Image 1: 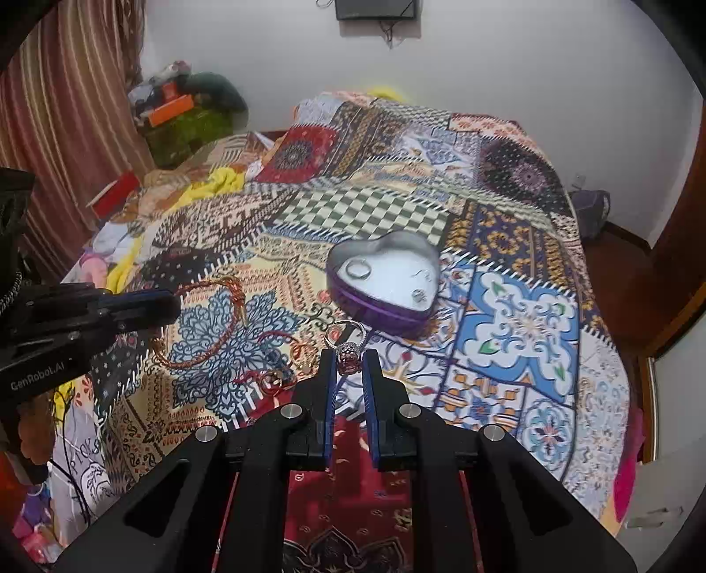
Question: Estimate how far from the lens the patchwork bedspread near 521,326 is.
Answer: Approximately 8.3 inches

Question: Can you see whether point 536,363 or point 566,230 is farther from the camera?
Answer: Point 566,230

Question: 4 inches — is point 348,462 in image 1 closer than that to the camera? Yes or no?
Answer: No

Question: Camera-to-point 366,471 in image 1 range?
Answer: Approximately 5.1 inches

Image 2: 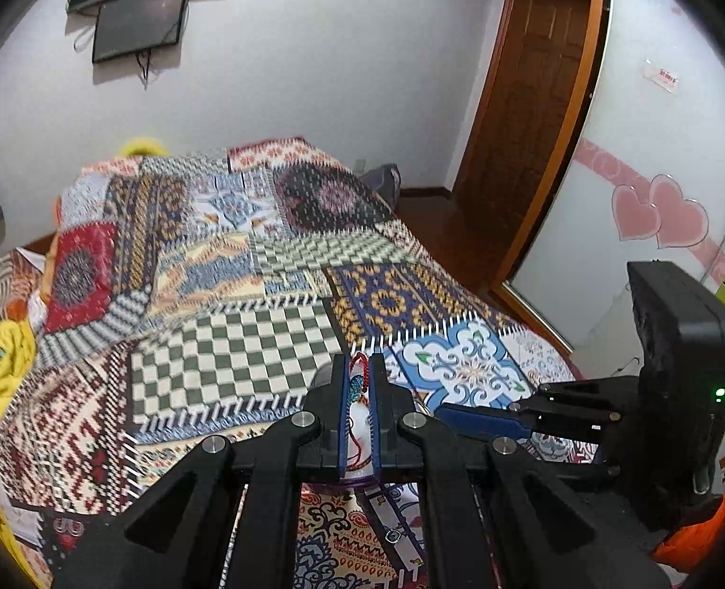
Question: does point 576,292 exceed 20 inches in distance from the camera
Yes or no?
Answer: Yes

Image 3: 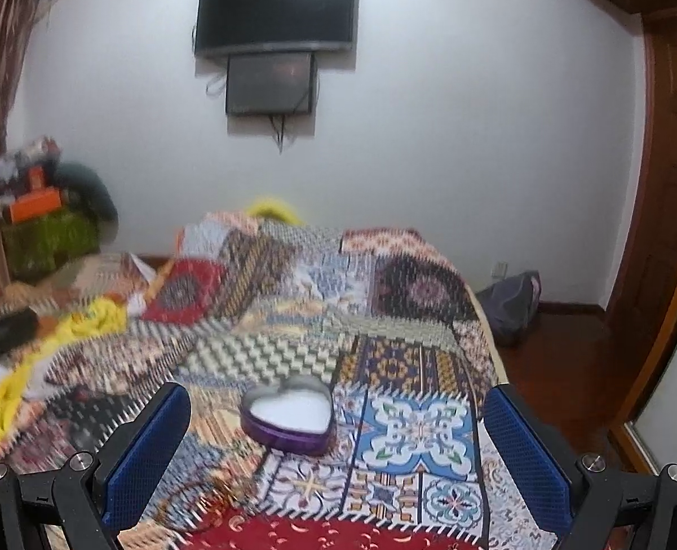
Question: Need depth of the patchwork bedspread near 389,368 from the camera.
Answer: Approximately 18.3 inches

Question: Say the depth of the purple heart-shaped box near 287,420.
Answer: Approximately 12.9 inches

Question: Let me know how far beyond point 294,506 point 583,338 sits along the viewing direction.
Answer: Approximately 55.0 inches

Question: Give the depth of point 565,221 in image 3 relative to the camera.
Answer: Approximately 64.6 inches

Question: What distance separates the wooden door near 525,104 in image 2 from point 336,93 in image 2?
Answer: Approximately 46.7 inches

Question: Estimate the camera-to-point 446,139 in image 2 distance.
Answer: Approximately 73.3 inches

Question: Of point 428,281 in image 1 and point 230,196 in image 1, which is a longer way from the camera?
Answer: Point 230,196 in image 1

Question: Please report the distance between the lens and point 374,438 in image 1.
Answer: Approximately 2.8 inches

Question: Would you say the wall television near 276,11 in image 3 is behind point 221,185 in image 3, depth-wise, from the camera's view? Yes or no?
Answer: No

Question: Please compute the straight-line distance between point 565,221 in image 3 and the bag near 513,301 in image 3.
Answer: Approximately 25.1 inches

